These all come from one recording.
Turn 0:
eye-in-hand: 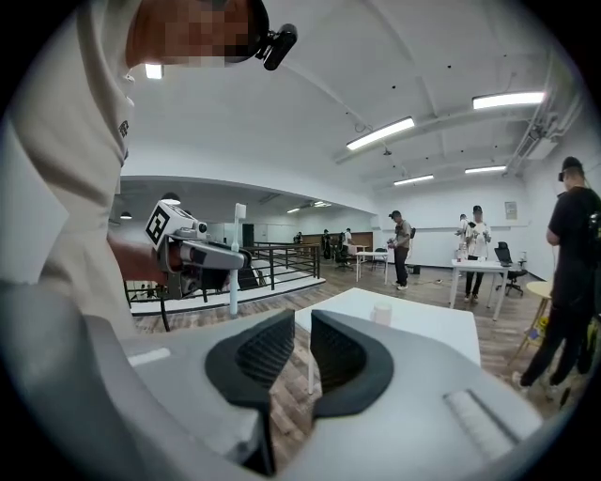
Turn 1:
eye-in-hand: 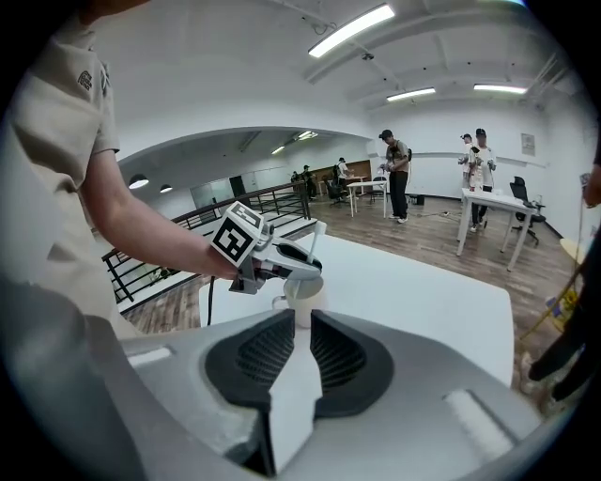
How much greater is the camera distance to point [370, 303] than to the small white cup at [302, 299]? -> 0.2 feet
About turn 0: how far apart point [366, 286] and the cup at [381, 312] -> 9.9 feet
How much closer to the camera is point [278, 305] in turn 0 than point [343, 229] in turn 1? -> 1.5 feet
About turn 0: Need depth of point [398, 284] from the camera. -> 9.6 feet
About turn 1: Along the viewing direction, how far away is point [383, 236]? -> 7.1 feet
